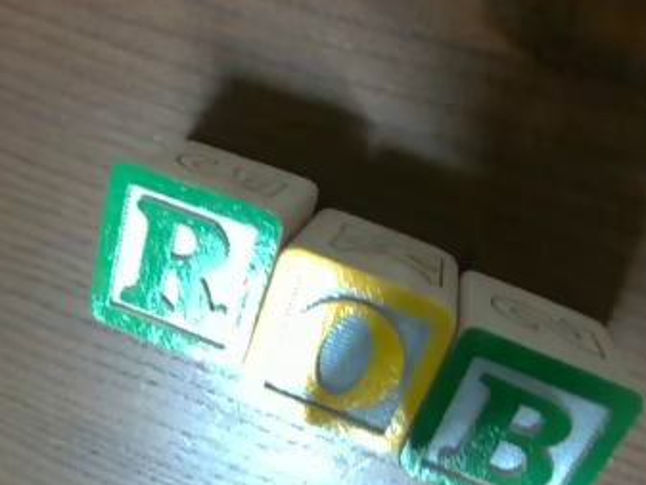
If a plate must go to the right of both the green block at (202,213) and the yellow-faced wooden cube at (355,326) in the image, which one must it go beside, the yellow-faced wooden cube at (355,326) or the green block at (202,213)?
The yellow-faced wooden cube.

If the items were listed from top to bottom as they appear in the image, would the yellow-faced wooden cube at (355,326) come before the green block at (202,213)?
No.

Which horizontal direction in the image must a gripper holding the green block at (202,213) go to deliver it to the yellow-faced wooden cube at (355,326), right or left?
Right.

